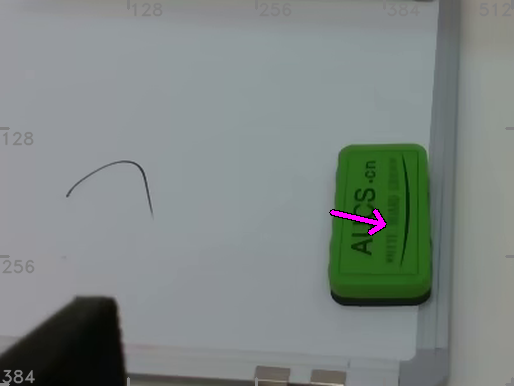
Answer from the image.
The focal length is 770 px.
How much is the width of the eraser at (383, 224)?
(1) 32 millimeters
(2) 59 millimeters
(2) 59 millimeters
